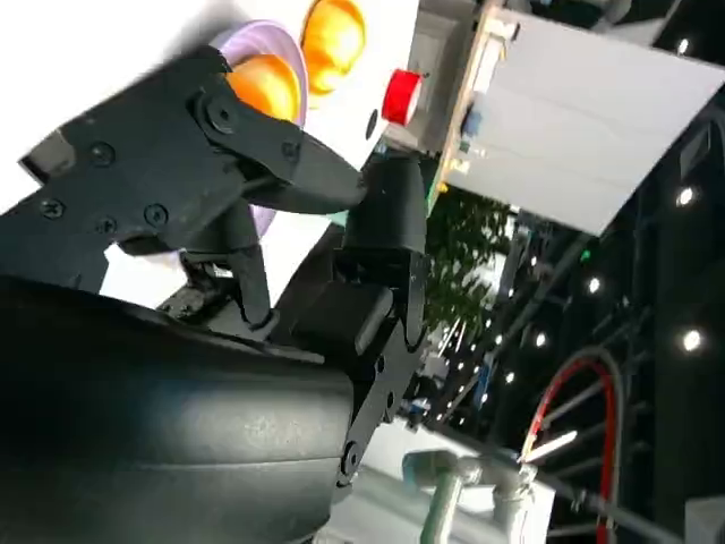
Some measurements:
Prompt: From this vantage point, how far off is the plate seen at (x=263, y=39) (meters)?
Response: Roughly 0.32 m

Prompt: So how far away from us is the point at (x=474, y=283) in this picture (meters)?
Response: Roughly 4.41 m

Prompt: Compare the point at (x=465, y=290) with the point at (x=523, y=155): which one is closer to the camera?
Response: The point at (x=523, y=155)

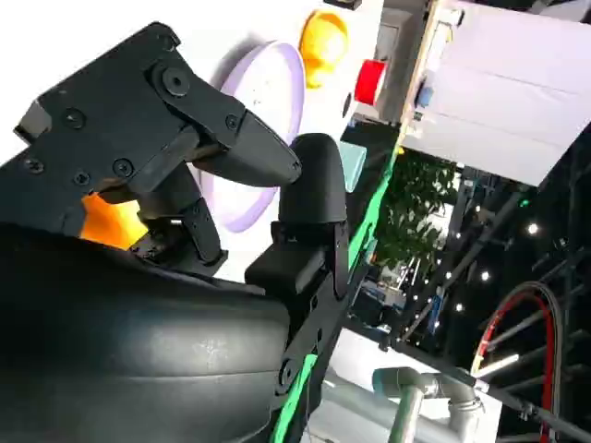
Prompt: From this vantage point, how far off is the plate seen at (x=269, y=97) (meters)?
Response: Roughly 0.40 m

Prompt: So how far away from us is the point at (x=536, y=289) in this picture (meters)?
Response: Roughly 4.21 m

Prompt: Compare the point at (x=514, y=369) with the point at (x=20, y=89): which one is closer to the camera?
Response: The point at (x=20, y=89)

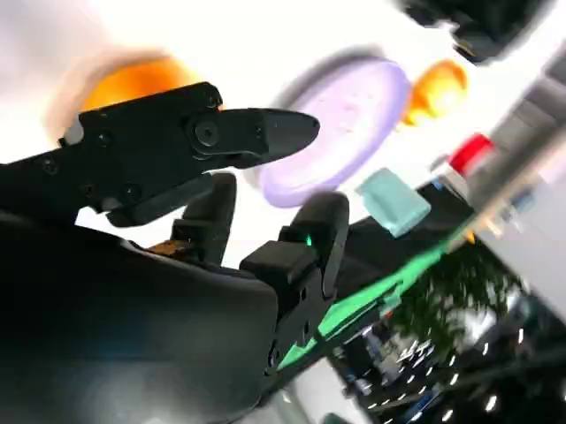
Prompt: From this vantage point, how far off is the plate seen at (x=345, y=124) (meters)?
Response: Roughly 0.40 m

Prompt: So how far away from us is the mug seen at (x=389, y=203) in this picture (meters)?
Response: Roughly 0.56 m

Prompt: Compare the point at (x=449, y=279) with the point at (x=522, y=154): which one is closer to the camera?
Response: The point at (x=522, y=154)

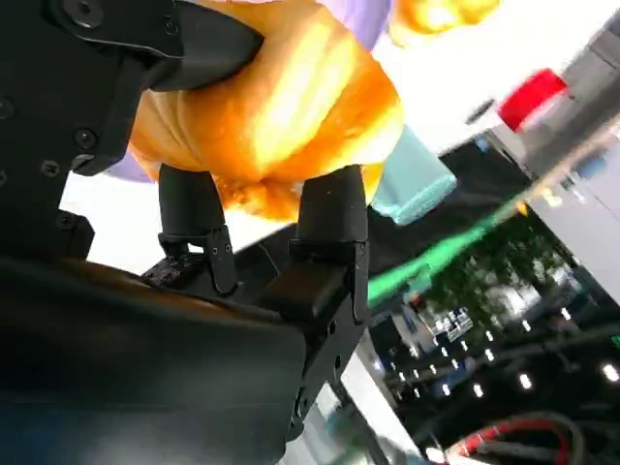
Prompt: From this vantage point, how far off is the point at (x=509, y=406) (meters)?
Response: Roughly 4.47 m

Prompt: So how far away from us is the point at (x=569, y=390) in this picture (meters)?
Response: Roughly 4.13 m

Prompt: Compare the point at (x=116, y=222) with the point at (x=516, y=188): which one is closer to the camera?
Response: The point at (x=116, y=222)

